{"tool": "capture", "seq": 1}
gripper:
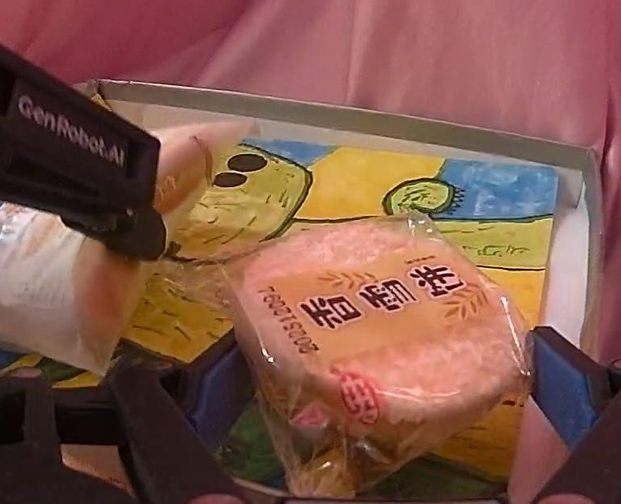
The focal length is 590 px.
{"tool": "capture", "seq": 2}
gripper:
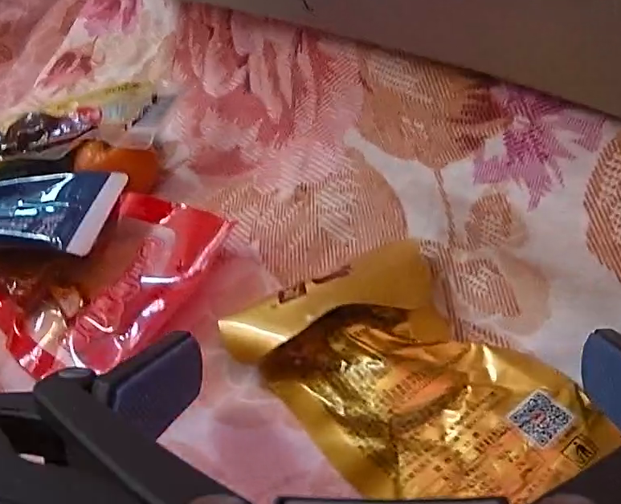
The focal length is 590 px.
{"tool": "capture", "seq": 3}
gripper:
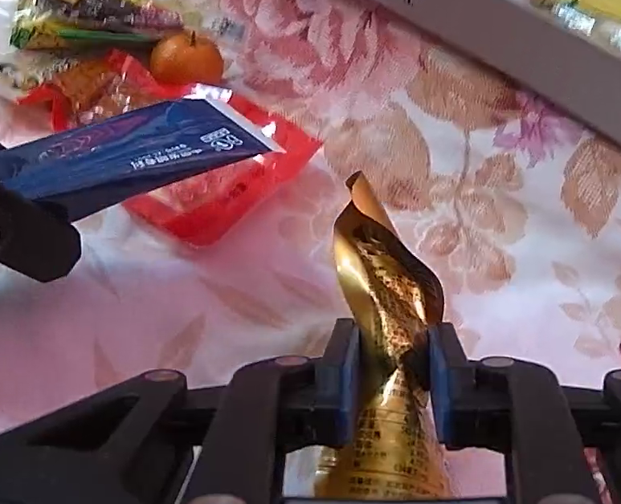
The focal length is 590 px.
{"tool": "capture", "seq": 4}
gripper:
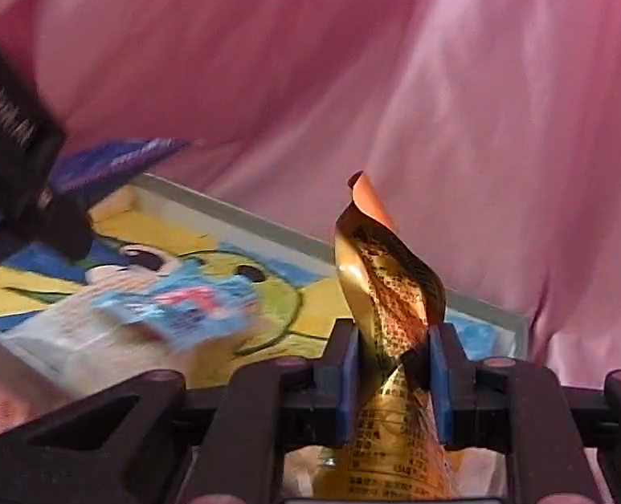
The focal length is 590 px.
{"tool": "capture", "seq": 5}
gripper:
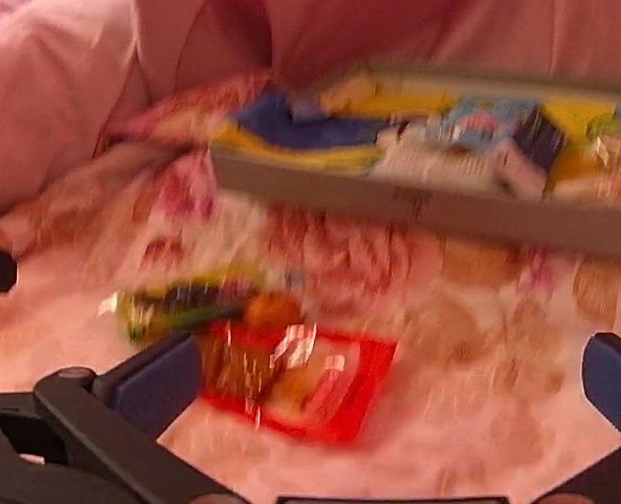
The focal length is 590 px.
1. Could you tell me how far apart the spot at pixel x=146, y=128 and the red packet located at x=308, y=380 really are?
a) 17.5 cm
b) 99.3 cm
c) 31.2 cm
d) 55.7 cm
c
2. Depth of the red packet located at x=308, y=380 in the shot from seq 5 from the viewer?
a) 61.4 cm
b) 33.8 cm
b
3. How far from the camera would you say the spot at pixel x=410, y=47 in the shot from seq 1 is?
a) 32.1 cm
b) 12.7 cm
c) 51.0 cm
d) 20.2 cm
a
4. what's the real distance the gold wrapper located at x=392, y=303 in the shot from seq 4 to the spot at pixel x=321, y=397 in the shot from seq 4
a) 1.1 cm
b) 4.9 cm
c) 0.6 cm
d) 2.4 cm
b
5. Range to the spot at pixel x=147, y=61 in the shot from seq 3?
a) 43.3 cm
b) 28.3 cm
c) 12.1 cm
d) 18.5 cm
b
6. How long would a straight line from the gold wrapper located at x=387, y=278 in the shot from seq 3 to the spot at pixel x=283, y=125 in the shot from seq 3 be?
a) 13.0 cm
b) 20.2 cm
a
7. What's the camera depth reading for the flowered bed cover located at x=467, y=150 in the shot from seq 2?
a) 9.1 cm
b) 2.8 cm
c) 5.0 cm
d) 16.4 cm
d
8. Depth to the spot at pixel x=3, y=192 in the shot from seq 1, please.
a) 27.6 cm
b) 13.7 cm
b
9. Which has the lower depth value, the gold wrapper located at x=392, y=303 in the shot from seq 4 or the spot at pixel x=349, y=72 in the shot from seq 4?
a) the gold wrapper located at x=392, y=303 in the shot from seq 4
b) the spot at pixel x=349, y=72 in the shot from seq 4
a
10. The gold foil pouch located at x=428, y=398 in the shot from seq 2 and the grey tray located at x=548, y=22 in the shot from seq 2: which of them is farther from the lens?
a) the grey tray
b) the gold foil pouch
b
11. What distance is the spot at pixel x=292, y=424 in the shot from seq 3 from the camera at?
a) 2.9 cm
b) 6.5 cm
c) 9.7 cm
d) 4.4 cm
c
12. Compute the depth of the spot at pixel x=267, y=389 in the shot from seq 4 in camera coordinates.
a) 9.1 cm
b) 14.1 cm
a
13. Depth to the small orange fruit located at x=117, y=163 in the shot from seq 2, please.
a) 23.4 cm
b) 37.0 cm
a
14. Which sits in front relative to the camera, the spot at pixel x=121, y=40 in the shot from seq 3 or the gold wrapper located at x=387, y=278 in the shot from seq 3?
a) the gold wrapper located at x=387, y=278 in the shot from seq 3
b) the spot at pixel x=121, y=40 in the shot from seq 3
a
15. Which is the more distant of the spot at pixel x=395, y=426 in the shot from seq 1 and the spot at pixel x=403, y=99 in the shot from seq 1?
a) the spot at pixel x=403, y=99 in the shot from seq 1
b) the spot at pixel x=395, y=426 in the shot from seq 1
a
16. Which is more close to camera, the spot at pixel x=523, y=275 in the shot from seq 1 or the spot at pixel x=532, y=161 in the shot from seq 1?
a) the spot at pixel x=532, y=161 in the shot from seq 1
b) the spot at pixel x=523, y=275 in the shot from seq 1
b
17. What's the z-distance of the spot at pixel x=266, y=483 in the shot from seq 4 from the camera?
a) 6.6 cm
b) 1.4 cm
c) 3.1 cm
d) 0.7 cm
a
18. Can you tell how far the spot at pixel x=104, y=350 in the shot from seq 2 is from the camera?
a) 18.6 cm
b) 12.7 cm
a
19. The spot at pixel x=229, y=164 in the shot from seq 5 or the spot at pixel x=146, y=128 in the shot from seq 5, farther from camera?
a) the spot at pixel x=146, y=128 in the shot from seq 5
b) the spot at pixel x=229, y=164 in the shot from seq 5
a
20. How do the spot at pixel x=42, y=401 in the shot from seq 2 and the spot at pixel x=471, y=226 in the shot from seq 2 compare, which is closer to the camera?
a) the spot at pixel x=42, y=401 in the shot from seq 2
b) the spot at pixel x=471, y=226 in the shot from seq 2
a
